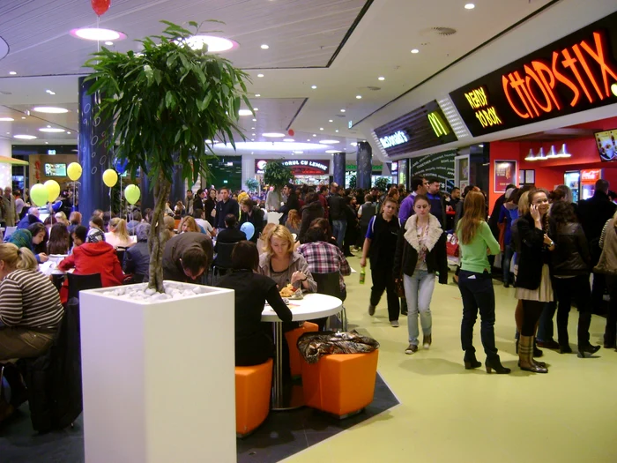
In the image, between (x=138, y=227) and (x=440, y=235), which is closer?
(x=440, y=235)

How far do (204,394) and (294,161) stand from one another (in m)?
33.7

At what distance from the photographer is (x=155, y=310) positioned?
239cm

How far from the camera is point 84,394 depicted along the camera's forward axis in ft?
8.85

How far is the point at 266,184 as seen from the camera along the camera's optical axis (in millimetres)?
14672

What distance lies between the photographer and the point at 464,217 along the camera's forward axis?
490 centimetres

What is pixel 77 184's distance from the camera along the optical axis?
71.6 ft

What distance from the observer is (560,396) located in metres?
4.36

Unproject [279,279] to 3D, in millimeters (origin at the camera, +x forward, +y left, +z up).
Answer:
(4586, 225, -373)

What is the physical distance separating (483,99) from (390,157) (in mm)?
9091

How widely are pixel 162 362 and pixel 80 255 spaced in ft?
9.91

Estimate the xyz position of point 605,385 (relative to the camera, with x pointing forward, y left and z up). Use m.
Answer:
(4.59, -2.33, -1.21)

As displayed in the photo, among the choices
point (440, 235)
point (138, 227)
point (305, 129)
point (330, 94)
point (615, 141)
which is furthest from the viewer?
point (305, 129)

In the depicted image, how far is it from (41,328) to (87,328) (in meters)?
1.28

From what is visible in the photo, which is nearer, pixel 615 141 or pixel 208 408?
pixel 208 408

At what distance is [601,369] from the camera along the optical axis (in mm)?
4977

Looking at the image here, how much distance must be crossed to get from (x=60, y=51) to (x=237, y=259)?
23.7 feet

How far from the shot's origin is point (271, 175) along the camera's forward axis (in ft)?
45.9

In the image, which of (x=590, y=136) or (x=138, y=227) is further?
(x=590, y=136)

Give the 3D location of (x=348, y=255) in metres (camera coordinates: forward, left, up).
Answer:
(12.66, -0.87, -0.52)

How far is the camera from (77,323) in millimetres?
3768

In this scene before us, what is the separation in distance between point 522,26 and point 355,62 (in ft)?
10.3

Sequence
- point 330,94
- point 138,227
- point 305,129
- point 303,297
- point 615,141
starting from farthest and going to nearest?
1. point 305,129
2. point 330,94
3. point 615,141
4. point 138,227
5. point 303,297
